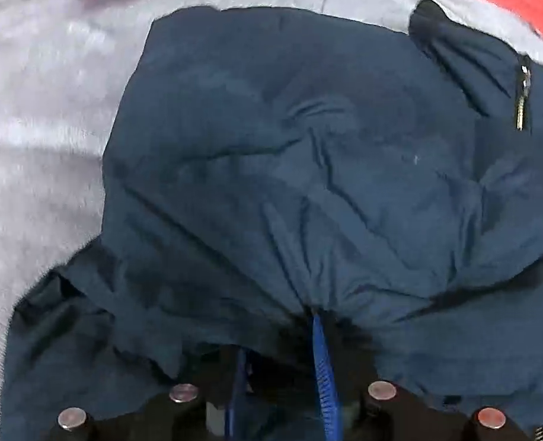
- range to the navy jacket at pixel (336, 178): 125 millimetres
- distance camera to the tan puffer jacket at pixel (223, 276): no tan puffer jacket in this image
